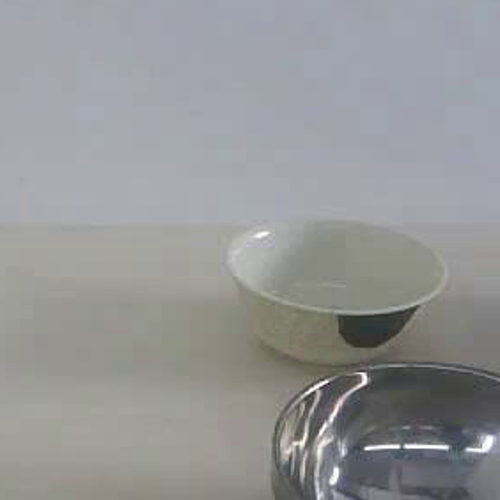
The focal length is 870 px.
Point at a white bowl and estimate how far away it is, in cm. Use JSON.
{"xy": [328, 289], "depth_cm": 56.7}
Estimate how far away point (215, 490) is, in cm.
40.8
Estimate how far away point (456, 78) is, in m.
0.624
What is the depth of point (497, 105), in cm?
63.8
